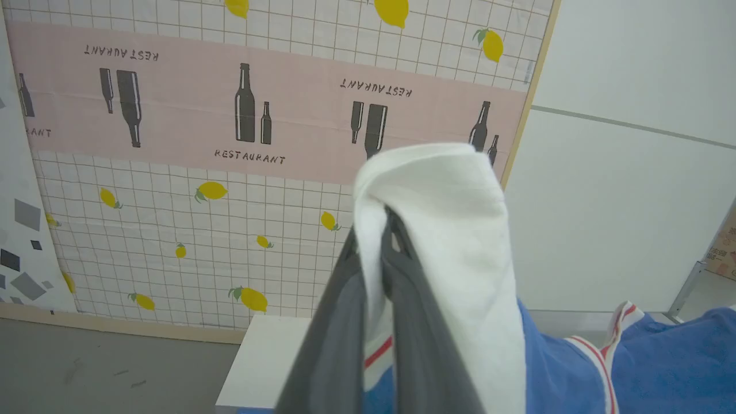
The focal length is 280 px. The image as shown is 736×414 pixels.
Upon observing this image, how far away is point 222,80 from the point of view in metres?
0.646

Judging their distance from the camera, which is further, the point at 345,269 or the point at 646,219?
the point at 646,219

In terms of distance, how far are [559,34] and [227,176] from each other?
102.2 centimetres

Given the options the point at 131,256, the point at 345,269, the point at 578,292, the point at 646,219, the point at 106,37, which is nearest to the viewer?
the point at 345,269

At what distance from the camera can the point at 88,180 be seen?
27.81 inches

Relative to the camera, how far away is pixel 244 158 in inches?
28.09

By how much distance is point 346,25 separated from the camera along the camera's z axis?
0.625 metres

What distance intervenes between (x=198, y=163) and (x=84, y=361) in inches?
29.55

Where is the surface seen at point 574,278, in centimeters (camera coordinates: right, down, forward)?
(86.2, 34.1, 114.2)

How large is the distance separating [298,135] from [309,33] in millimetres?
232

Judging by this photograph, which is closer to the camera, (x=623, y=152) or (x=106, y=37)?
(x=106, y=37)

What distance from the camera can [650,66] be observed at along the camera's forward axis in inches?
33.46

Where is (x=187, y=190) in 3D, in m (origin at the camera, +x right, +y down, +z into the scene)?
(-0.476, -0.019, 0.734)

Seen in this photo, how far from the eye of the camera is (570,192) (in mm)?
992

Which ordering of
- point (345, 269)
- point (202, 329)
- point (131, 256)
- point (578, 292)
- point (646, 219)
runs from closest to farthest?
point (345, 269) → point (131, 256) → point (202, 329) → point (646, 219) → point (578, 292)

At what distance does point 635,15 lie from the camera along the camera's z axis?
0.792 metres

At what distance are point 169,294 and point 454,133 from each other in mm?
973

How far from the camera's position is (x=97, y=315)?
872 mm

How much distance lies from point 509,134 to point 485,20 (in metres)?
0.284

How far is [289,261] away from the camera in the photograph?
2.733 ft

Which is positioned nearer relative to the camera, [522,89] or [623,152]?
[522,89]

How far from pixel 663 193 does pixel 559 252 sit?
450 millimetres

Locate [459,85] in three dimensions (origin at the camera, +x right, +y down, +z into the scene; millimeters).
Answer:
(228, -276, 691)
